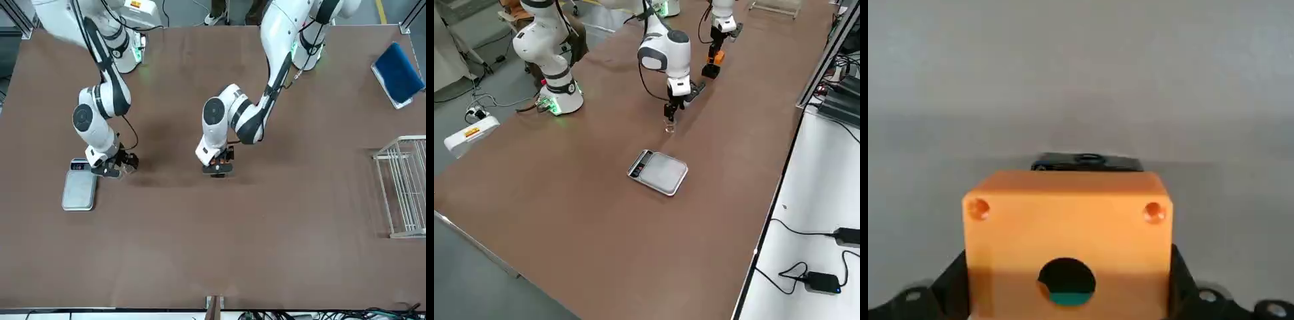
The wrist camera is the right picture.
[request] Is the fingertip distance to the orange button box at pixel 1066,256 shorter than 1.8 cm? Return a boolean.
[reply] false
